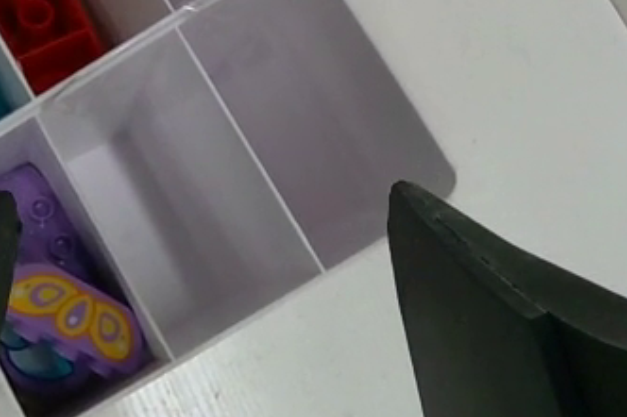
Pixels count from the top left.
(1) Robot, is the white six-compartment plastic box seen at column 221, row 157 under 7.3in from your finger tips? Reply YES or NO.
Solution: YES.
